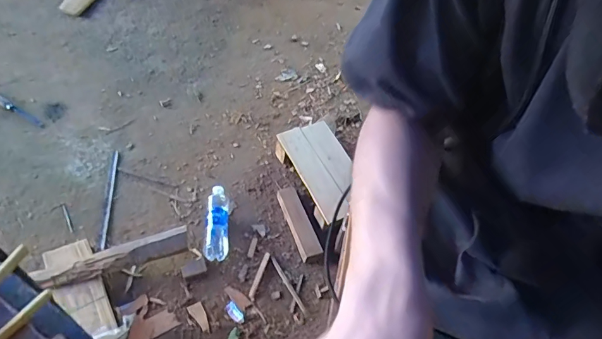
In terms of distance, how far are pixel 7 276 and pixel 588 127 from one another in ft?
1.54

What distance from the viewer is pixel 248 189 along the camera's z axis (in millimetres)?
1241

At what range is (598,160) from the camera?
11.00 inches

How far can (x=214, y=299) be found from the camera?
1.04m

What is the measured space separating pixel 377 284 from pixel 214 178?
1.02 meters

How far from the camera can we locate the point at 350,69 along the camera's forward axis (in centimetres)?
40.4

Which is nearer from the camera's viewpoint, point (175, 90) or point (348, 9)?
point (175, 90)

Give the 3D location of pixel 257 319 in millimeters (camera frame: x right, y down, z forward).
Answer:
(-108, 370, 1028)

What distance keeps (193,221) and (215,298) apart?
0.22 metres

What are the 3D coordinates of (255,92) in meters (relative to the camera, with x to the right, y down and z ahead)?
(-0.160, -0.272, 1.477)

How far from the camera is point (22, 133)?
4.169 ft

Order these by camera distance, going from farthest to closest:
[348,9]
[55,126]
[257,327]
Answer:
[348,9]
[55,126]
[257,327]

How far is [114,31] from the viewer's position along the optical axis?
1.61 meters

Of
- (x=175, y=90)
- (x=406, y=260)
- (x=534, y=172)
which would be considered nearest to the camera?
(x=406, y=260)

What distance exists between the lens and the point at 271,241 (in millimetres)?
1153

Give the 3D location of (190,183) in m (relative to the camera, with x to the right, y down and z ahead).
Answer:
(-0.324, 0.042, 1.219)

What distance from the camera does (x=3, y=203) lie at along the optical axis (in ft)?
3.69

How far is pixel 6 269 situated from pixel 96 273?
0.69m

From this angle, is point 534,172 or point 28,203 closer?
point 534,172

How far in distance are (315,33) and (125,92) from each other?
2.562 feet

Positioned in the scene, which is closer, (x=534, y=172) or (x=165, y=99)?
(x=534, y=172)

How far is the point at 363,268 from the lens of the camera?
0.29 metres

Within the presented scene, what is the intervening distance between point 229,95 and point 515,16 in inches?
49.02
